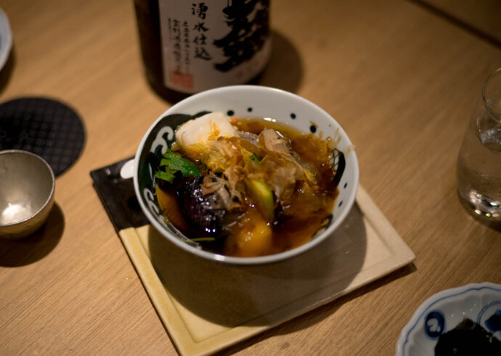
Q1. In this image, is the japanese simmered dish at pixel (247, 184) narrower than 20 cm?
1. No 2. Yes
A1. 2. Yes

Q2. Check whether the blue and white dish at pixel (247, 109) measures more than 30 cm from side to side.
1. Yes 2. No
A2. 2. No

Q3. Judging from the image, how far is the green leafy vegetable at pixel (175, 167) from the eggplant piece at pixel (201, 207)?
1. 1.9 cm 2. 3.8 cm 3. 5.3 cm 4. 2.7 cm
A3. 2. 3.8 cm

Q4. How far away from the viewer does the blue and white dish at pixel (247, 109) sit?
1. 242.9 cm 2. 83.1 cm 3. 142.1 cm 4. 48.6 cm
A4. 4. 48.6 cm

